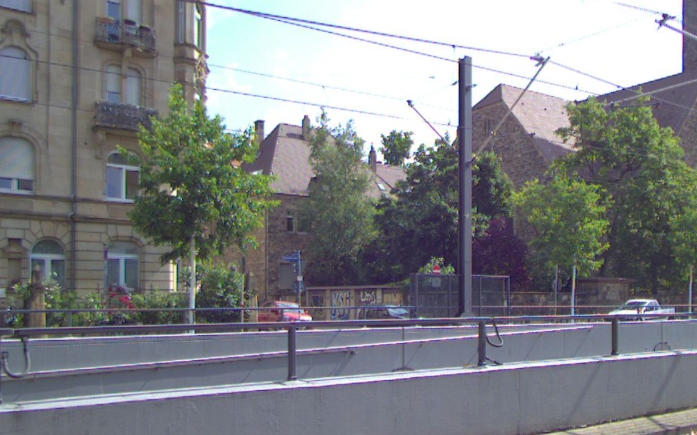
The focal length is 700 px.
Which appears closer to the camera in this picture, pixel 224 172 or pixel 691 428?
pixel 691 428

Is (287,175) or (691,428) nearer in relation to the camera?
(691,428)

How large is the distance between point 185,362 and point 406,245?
33252mm

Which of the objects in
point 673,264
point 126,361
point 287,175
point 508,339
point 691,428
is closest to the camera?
point 691,428

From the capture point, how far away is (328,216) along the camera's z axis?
50.1 m

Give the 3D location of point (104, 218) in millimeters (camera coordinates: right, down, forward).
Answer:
(-10361, 118, 30847)

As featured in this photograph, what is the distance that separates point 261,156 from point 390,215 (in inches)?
758

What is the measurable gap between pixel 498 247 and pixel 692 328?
19.7 metres

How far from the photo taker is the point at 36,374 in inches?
454

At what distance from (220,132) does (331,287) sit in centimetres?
2455

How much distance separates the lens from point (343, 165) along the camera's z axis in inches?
2081

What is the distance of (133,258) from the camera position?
31.7 metres

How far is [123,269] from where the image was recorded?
31.7 m

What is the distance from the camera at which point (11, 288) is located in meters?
28.8

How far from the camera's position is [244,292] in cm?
2783

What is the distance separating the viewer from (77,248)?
98.9ft

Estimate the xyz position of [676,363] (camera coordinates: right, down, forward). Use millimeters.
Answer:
(3847, 1637, 7910)

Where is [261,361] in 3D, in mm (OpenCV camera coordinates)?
(-1705, 2706, 13663)

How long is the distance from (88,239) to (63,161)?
3220 millimetres

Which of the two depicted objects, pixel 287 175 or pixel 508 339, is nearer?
pixel 508 339

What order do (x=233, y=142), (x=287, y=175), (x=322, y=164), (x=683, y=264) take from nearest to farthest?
(x=233, y=142) < (x=683, y=264) < (x=322, y=164) < (x=287, y=175)

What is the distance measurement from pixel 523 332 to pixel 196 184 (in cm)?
1043

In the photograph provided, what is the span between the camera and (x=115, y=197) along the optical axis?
31148 mm
